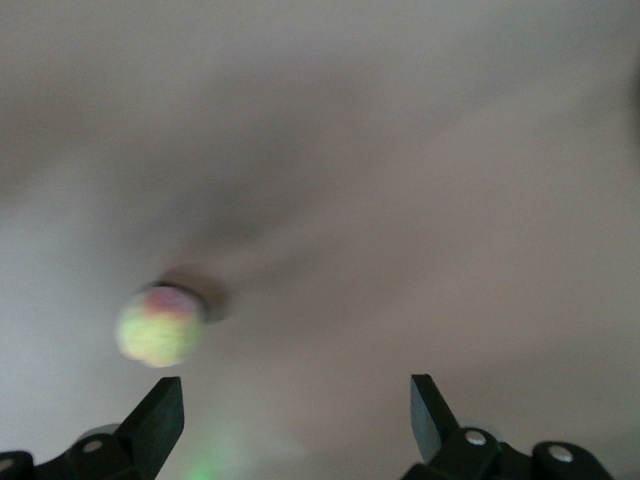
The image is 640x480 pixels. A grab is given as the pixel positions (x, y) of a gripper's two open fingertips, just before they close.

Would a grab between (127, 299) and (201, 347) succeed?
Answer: Yes

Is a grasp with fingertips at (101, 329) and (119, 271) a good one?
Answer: No

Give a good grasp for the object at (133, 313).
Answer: [[120, 306], [207, 345]]

